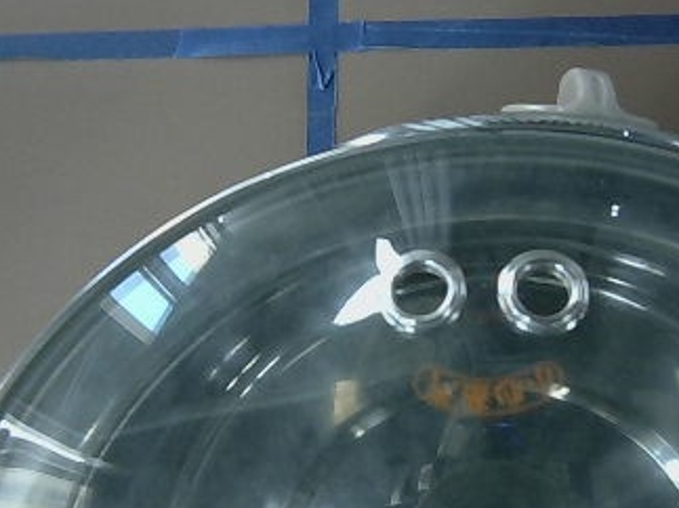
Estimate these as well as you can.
How much distance separates the camera from pixel (198, 425) in mm? Format: JSON
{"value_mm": 232}
Need depth of pixel (95, 160) from the camera. Answer in mm. Format: JSON
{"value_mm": 342}
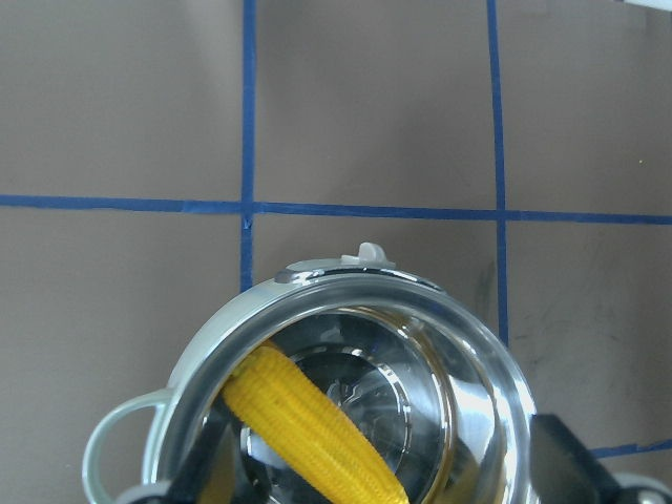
How much distance separates the camera from pixel (321, 151) in mm? Format: JSON
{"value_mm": 426}
Need depth of pixel (45, 331) from the camera. Answer in mm. Format: JSON
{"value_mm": 362}
